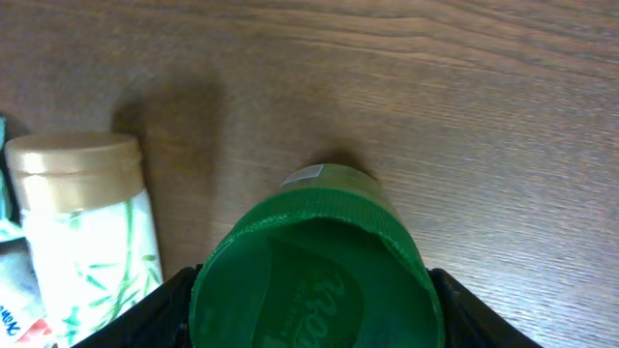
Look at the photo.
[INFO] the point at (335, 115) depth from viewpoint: 15.3 centimeters.
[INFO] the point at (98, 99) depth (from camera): 16.6 centimeters.
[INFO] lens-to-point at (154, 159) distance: 16.7 centimeters.
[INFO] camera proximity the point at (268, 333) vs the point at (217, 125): The point at (268, 333).
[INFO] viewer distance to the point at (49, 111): 17.0 centimeters.
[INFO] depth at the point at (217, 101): 15.9 centimeters.
